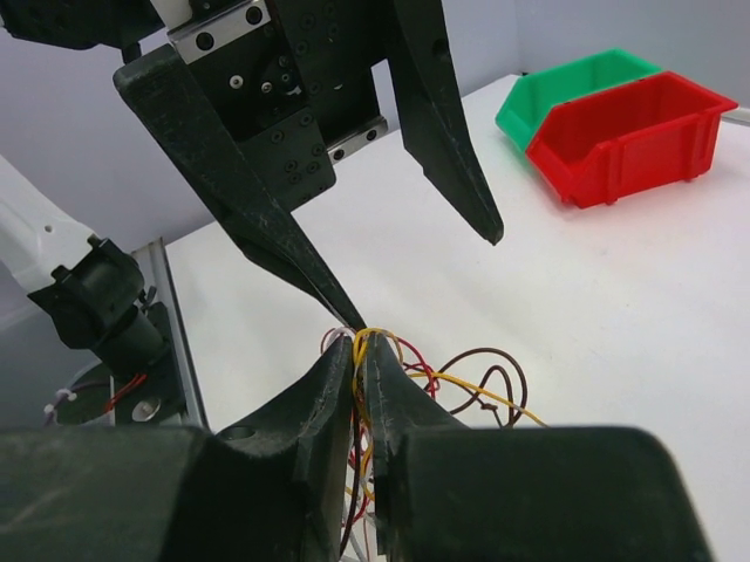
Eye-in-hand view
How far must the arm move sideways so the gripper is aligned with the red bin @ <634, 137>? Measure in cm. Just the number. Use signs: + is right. +26.4
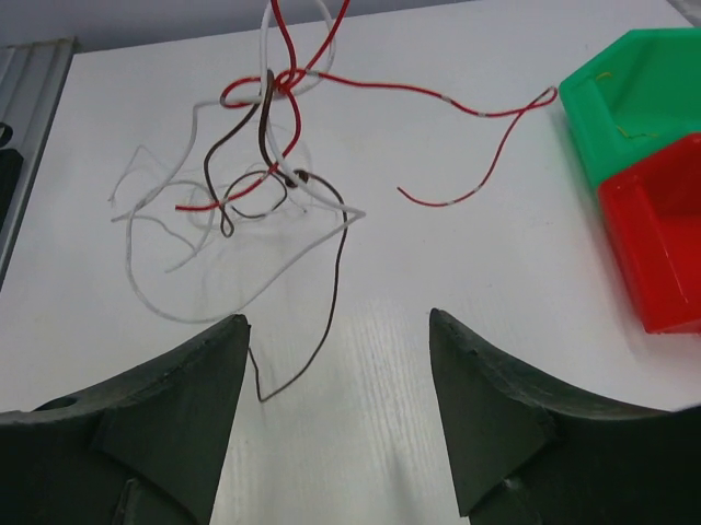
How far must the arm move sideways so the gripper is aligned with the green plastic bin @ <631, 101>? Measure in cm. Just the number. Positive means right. +25.8
